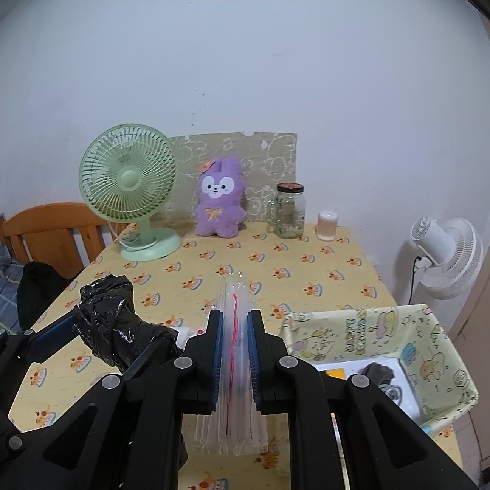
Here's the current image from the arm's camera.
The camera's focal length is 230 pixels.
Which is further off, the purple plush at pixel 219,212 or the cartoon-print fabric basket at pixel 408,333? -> the purple plush
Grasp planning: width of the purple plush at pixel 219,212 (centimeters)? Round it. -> 12 cm
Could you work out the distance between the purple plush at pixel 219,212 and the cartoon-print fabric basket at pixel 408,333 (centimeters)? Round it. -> 51 cm
